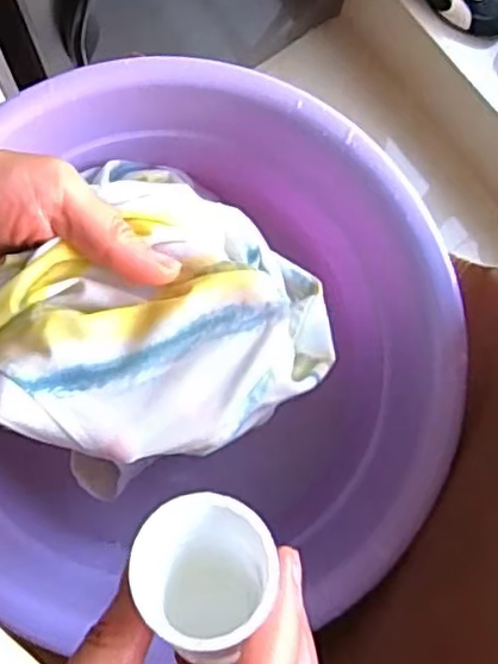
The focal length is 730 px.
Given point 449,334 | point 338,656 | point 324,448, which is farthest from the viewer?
point 324,448

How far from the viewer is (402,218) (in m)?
0.43

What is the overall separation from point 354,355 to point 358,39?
1.07m

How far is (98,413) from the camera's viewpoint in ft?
0.94

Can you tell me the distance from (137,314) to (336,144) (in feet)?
0.65

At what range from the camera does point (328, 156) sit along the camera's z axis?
0.44 m

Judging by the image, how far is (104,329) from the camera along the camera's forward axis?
292 mm

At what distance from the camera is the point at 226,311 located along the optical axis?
30.0cm

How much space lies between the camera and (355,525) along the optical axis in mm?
411

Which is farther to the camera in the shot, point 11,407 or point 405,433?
point 405,433

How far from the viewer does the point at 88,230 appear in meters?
0.29

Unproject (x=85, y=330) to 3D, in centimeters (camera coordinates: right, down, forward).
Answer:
(-6.6, -0.1, 29.0)

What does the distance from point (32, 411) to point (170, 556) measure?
73mm

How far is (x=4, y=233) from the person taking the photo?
0.29 metres

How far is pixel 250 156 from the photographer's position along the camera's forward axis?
0.48 m

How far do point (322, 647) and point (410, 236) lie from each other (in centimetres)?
21.8

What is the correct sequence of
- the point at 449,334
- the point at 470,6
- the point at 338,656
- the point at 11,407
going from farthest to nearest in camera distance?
the point at 470,6 → the point at 449,334 → the point at 338,656 → the point at 11,407

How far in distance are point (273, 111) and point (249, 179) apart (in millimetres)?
64

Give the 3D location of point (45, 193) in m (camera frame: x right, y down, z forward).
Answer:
(-0.081, -0.055, 0.283)

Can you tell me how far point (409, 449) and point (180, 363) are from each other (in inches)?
6.74

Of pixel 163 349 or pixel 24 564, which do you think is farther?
pixel 24 564

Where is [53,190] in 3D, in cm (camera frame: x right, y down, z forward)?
(-7.9, -5.6, 28.3)

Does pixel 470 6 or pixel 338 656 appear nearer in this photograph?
pixel 338 656
